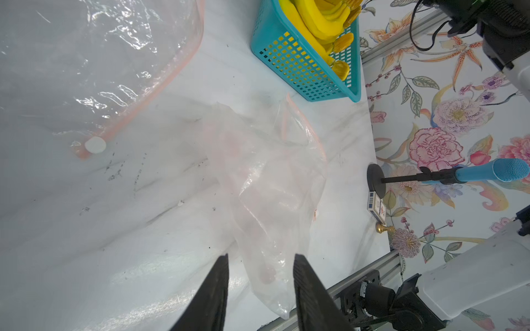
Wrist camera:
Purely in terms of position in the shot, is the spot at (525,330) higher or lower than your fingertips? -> lower
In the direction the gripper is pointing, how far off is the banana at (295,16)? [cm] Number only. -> 34.4
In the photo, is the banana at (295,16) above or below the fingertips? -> above
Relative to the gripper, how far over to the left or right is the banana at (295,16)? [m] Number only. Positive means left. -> -0.059
